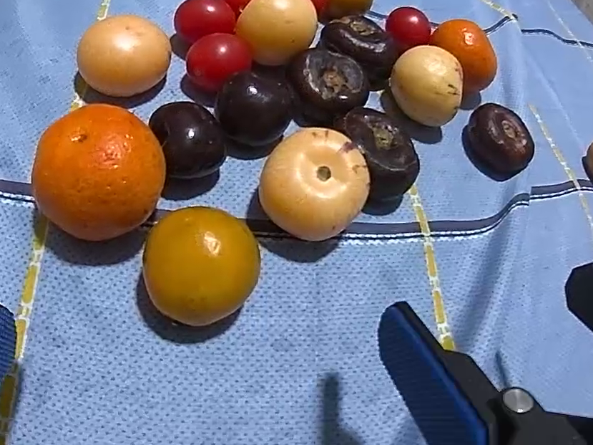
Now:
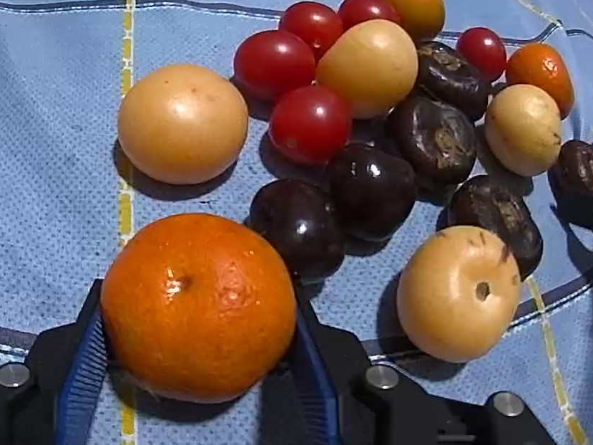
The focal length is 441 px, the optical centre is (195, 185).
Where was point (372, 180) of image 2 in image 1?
[249, 97]
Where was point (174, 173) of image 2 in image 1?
[106, 85]
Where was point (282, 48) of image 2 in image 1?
[209, 8]
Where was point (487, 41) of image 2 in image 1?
[413, 18]
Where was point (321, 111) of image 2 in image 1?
[224, 50]
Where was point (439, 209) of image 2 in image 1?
hidden
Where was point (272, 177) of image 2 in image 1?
[187, 98]
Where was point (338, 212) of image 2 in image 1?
[223, 122]
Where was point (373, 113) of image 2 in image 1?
[279, 61]
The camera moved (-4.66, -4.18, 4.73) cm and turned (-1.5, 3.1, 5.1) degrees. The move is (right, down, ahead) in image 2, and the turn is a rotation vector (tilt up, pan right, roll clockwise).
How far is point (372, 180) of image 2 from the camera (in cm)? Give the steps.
In image 1: (249, 97)
Lens distortion: too large to triangulate
Depth ≈ 13.0 cm
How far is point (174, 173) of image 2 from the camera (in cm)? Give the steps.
In image 1: (106, 85)
Lens distortion: small
With the camera's turn undone = (106, 85) rotated by (1.5, -3.1, -5.1) degrees = (71, 81)
Disparity in x = 71 − 174 = -103 px
Pixels from centre = 71 − 195 = -124 px
Depth = (focal length × move right − pixels from centre × move ahead) / disparity = (441 × (-4.66) − (-124) × 4.73) / (-103) = (-2055.06 − (-586.52)) / (-103) = -1468.54 / (-103) = 14.3 cm
